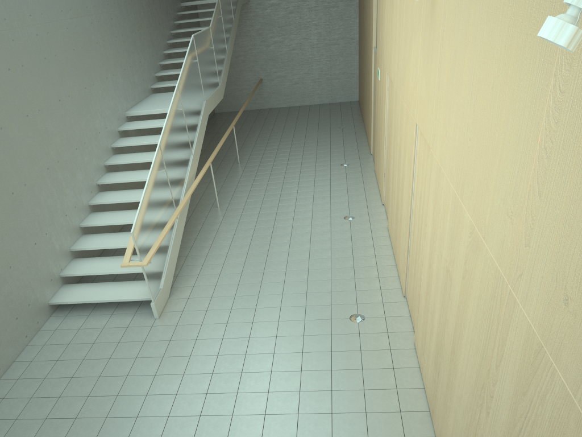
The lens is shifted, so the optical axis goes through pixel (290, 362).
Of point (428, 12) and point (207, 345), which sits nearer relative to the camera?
point (428, 12)

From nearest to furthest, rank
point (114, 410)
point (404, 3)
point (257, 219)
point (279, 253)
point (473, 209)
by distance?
point (473, 209)
point (114, 410)
point (404, 3)
point (279, 253)
point (257, 219)

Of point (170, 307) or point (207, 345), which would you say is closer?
point (207, 345)

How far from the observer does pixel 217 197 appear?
9.05m

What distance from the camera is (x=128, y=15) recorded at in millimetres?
9317

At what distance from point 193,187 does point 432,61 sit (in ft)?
14.8

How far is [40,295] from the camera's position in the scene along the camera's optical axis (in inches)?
249

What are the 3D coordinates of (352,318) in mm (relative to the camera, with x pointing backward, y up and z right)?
(-5850, 543, 740)

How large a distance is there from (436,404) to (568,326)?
254 cm

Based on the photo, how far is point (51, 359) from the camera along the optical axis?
5725mm

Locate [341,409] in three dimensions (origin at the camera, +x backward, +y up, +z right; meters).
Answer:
(-4.65, -0.44, 0.49)

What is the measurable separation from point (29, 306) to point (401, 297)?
4698 mm

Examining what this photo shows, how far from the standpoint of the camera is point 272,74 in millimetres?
15142

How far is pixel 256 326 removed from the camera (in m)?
5.90

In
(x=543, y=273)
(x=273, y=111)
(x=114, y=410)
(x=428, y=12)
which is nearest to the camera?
(x=543, y=273)

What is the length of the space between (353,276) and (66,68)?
523cm

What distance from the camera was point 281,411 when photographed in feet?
15.4

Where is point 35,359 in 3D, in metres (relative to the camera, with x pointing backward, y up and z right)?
(-5.76, 0.04, -3.05)

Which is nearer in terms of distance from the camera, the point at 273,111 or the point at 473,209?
the point at 473,209

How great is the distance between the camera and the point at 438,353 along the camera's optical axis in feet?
13.2

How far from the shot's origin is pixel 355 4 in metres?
13.9

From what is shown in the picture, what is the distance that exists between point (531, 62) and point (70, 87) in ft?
24.0

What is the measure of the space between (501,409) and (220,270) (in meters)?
5.35
